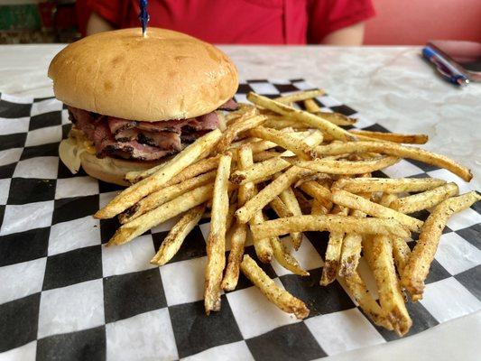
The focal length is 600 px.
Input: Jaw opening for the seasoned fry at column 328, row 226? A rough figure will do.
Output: 9 millimetres.
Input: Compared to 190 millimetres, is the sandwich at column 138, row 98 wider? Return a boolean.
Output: False
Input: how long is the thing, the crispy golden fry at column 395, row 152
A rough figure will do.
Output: 98 millimetres.
